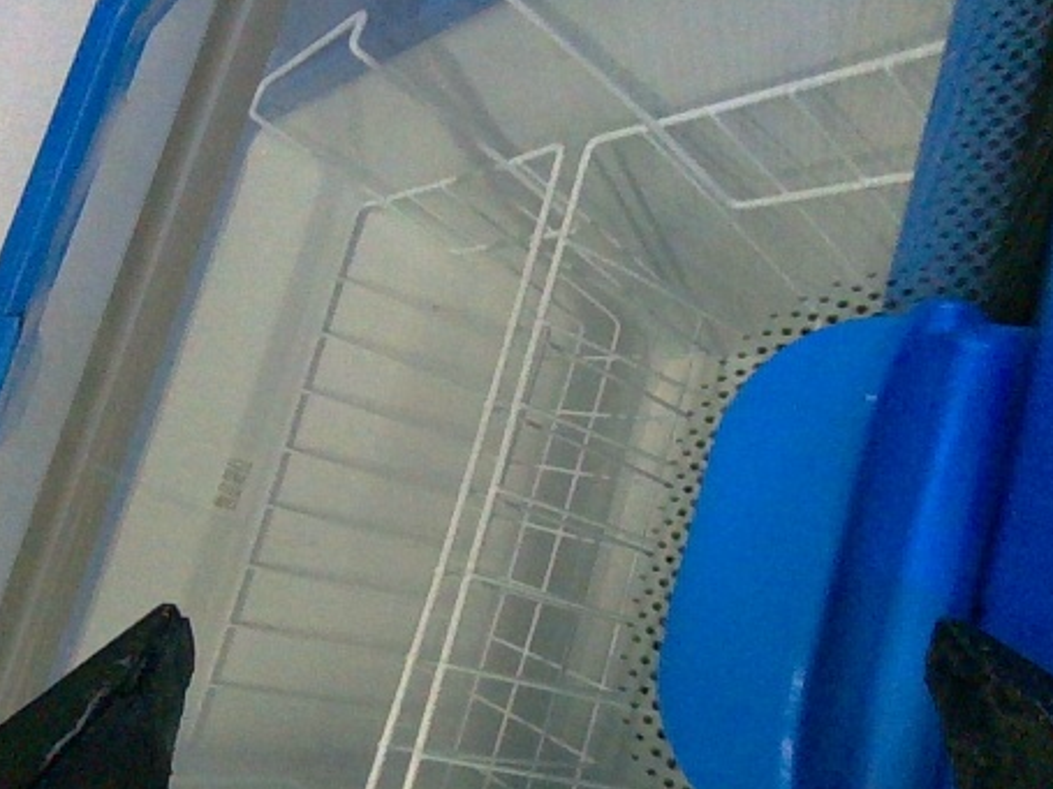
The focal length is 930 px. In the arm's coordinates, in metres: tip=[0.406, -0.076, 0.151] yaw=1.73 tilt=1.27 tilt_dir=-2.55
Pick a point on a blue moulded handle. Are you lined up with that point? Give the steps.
Blue moulded handle: pixel (822, 598)
Where the gripper would land if it went straight down: (739, 695)
Offset right in the image ≈ 0.014 m
Offset up in the image ≈ 0.009 m
Image right, in the arm's axes = (cos(yaw), sin(yaw)) = (cos(1.73), sin(1.73)) = (-0.159, 0.987)
Image up, in the arm's axes = (-sin(yaw), cos(yaw)) = (-0.987, -0.159)
Move = offset right × image right + offset up × image up = 0.014 × (-0.159, 0.987) + 0.009 × (-0.987, -0.159) = (-0.011, 0.012) m
Goal = tip + move = (0.406, -0.076) + (-0.011, 0.012) = (0.395, -0.064) m
Distance to move = √((-0.011)² + 0.012²) = 0.016 m
Lined up (within 0.02 m)? 0.016 < 0.02, so yes
